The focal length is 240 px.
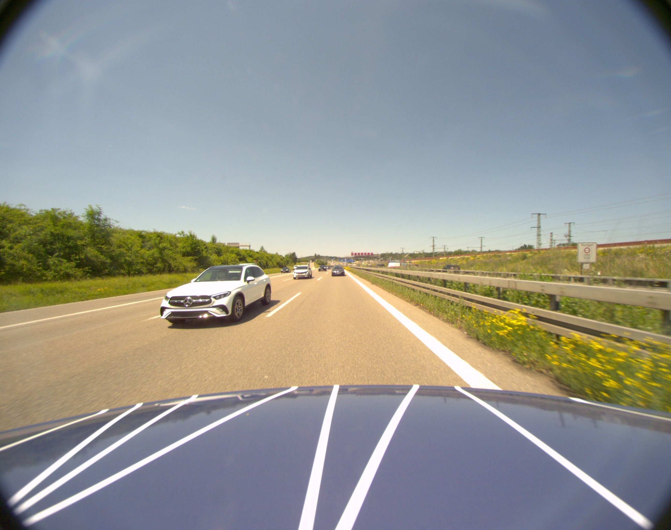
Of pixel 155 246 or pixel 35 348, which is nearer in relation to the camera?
pixel 35 348

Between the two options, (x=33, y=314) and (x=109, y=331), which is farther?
(x=33, y=314)

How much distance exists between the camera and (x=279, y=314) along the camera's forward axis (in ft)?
26.6

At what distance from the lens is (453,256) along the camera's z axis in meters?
67.0

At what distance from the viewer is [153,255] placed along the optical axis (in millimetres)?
27459

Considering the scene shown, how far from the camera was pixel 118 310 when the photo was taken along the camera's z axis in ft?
33.3

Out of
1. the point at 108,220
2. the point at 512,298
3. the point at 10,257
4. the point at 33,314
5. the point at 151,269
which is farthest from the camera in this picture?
the point at 151,269

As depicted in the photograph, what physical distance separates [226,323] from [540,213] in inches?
2776

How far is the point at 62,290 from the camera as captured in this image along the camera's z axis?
15.2m

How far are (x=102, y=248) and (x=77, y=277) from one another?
844cm

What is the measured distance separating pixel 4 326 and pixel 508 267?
4803 cm

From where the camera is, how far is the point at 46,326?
24.3ft

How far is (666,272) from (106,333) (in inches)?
1356

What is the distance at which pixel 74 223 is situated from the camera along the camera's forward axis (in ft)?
79.1

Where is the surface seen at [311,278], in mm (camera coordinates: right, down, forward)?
(-3145, 1316, 29471)

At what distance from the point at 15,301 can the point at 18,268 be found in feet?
18.7

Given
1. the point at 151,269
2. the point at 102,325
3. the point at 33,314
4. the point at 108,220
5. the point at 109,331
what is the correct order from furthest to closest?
the point at 151,269
the point at 108,220
the point at 33,314
the point at 102,325
the point at 109,331

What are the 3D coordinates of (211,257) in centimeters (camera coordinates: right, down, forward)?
(-2140, -170, 4016)

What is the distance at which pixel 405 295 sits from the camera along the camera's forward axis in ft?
33.7

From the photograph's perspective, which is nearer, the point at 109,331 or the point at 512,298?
the point at 512,298

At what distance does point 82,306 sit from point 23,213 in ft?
54.2

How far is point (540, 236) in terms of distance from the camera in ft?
178

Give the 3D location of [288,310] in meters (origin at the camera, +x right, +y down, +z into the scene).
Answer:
(-1.78, 1.59, 8.67)
